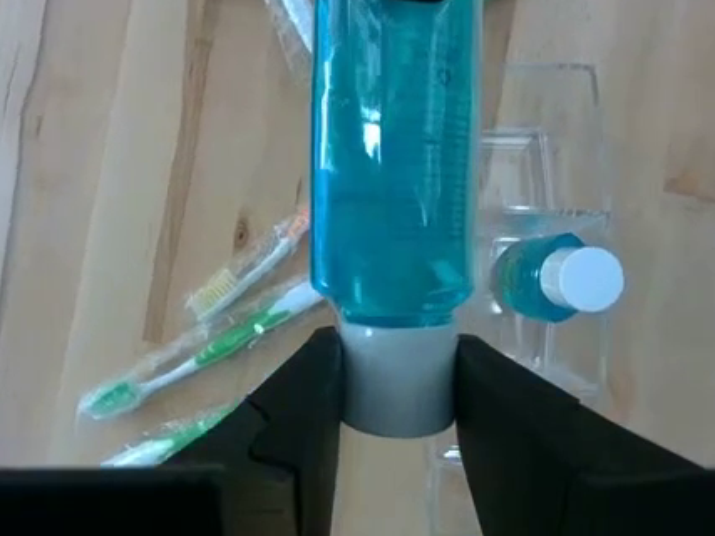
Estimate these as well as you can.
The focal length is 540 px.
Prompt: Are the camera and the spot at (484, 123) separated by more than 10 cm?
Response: yes

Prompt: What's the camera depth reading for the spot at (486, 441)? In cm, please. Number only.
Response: 8.4

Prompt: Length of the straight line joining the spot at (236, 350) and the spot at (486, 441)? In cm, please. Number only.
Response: 22.7

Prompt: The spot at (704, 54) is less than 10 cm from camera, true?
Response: no

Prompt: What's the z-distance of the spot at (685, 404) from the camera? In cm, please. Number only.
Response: 27.0

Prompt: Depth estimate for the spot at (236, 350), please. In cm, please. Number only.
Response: 29.4

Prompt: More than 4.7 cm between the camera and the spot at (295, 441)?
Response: yes

